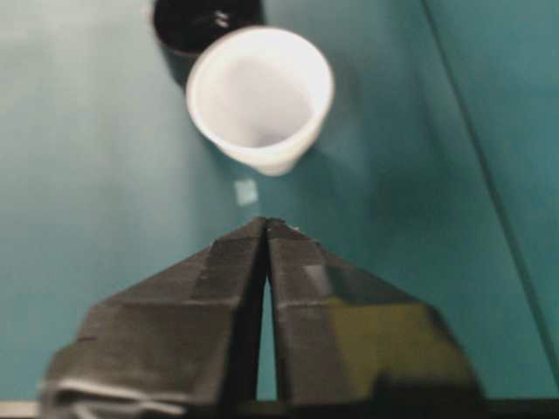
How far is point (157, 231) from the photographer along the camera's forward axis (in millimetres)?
344

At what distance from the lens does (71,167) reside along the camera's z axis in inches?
14.52

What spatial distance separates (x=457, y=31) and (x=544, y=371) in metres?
0.238

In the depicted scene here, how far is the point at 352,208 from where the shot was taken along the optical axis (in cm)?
33.9

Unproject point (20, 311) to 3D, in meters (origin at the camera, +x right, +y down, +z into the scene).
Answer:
(-0.166, 0.047, 0.333)

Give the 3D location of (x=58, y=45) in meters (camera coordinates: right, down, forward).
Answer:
(-0.177, -0.145, 0.413)

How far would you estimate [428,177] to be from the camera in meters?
0.342

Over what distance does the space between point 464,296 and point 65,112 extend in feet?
0.973

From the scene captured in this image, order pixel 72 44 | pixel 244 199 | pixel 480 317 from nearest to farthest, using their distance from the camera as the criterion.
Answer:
pixel 480 317, pixel 244 199, pixel 72 44

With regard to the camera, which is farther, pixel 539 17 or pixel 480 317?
pixel 539 17

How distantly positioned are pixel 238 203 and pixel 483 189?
152 millimetres

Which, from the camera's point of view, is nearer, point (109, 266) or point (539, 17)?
point (109, 266)

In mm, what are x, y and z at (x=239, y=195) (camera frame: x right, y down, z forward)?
(-32, -25, 348)

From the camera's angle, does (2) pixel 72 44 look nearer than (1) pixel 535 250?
No

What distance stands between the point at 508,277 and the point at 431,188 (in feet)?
0.232

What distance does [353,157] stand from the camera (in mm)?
352

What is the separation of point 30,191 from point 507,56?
0.337m

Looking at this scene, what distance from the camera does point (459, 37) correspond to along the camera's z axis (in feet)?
1.255

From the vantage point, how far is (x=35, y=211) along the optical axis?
14.11 inches

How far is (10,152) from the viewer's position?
0.378 m

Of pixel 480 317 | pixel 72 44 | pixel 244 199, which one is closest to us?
pixel 480 317

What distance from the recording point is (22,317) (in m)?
0.332

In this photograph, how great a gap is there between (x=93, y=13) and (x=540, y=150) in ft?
1.127
